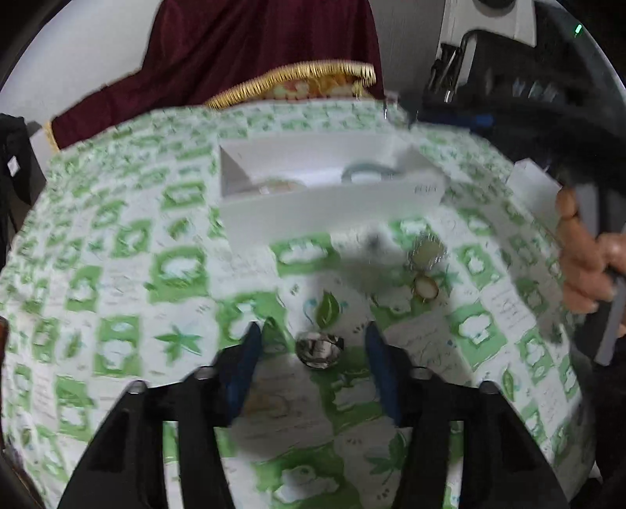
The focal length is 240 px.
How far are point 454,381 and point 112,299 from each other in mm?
234

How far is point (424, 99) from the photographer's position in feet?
0.363

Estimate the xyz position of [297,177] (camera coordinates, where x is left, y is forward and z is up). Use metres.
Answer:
(0.016, 0.227, 0.088)

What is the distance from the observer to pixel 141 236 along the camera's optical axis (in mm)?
164

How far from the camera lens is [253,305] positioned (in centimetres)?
14.1

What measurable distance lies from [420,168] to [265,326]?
19.8 centimetres

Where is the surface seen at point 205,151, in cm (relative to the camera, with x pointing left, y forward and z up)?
(13.6, 25.6, 14.4)

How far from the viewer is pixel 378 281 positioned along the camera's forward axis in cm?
15.8

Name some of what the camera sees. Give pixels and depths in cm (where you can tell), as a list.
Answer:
- green-and-white checked tablecloth (117, 274): 14.0 cm
- small silver ring (319, 349)

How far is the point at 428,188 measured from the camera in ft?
0.579

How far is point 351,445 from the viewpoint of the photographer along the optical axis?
0.306ft

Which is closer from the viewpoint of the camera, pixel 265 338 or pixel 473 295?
pixel 265 338

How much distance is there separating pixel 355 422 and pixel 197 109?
0.513 meters

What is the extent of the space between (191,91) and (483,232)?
513mm

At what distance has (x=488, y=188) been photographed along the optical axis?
0.261m

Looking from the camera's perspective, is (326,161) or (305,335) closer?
(305,335)

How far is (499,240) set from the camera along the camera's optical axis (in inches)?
7.77

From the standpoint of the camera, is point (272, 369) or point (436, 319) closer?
point (272, 369)
